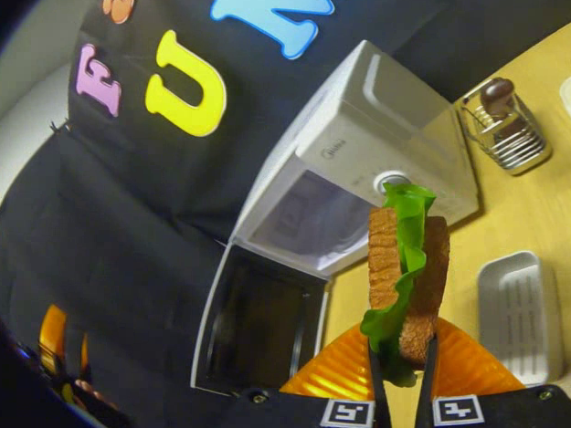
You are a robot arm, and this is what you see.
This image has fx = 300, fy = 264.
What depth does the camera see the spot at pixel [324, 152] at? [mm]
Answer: 299
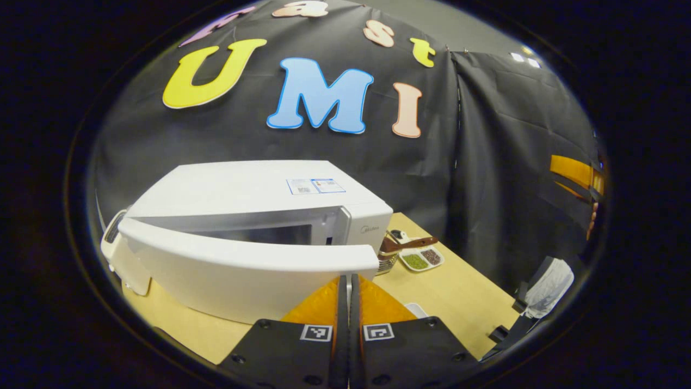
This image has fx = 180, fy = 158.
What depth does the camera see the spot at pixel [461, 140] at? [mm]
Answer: 748
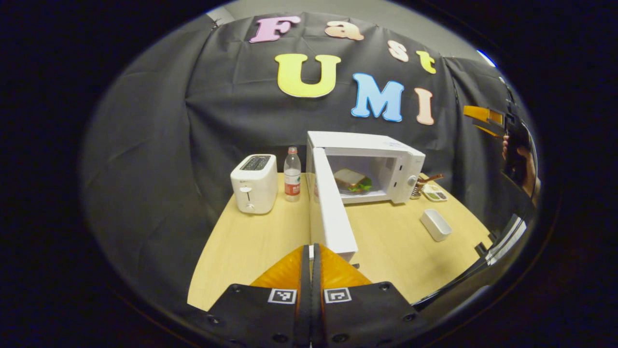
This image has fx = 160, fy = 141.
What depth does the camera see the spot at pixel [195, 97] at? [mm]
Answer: 543
